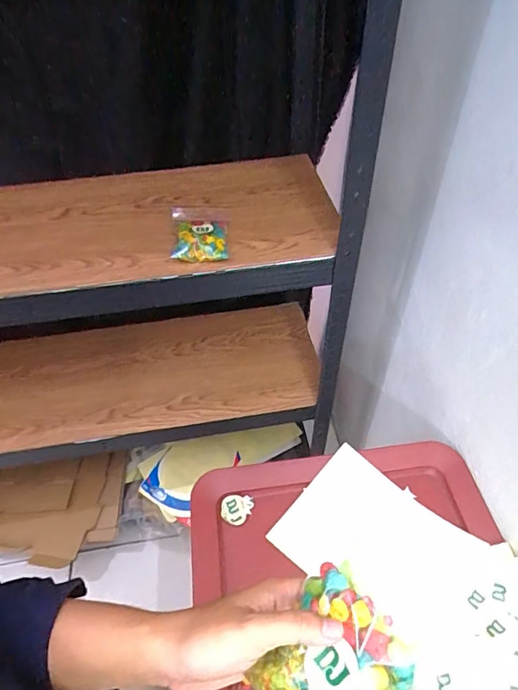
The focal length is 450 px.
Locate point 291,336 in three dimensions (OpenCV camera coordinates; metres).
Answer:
(0.074, -0.019, 1.052)

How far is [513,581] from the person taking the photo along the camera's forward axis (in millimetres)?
507

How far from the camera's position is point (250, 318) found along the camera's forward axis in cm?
109.2

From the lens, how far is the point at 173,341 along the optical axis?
103.0 centimetres

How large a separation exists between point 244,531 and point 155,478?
635 millimetres

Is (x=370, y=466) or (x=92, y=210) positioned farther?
(x=92, y=210)

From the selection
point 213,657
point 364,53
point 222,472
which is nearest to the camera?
point 213,657

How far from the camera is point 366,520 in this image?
572 millimetres

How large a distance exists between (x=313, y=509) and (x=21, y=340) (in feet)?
2.704

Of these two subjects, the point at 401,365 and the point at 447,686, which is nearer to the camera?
the point at 447,686

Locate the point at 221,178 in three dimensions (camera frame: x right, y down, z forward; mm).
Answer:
(-66, -294, 800)

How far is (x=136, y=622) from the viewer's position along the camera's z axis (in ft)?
0.866

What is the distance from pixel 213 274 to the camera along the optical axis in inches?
24.76

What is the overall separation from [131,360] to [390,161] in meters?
0.651

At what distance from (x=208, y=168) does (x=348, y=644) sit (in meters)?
0.784

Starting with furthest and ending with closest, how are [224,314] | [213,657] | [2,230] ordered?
[224,314] → [2,230] → [213,657]

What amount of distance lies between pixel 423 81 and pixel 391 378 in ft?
1.694

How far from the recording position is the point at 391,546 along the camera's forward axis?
554mm

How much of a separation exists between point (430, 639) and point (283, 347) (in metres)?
0.647

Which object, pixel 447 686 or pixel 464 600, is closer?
pixel 447 686

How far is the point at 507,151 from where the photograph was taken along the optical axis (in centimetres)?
46.4

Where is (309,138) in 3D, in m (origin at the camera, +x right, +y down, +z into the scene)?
(0.093, -0.384, 0.841)

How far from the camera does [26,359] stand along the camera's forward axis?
102.6cm
